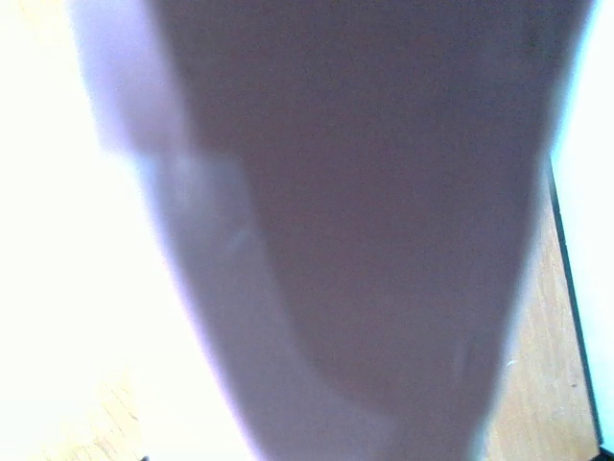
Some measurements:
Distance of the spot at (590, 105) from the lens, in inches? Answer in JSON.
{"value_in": 18.6}
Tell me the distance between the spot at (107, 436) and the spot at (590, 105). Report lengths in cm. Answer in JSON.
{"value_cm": 66.0}
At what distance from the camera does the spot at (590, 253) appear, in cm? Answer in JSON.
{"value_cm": 52.5}
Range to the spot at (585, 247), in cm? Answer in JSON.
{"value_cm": 52.8}
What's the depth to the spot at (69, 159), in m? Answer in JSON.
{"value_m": 0.327}
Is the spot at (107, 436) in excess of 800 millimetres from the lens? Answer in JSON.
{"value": false}
